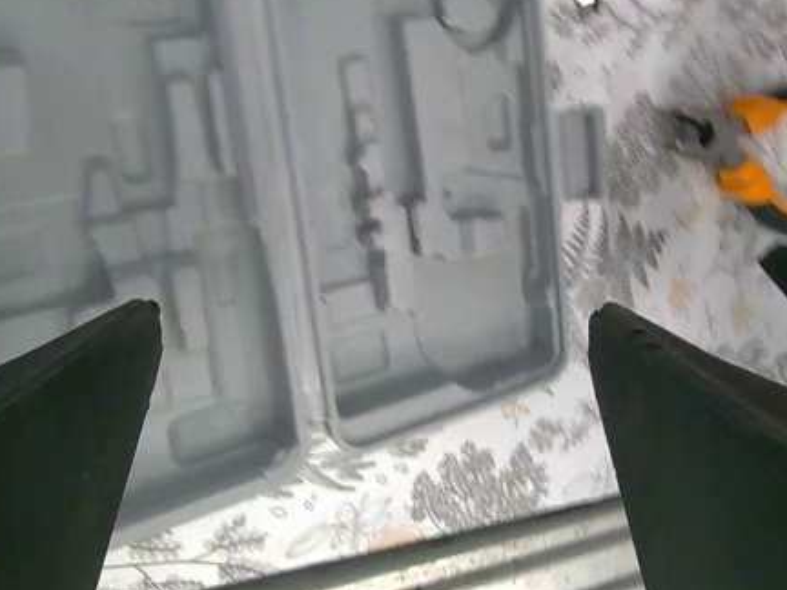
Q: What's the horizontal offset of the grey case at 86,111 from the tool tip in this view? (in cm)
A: 9.7 left
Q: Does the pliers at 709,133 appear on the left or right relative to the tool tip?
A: right
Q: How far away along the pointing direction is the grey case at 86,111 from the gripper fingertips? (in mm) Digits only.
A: 101
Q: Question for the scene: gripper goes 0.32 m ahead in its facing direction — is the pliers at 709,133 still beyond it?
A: No.
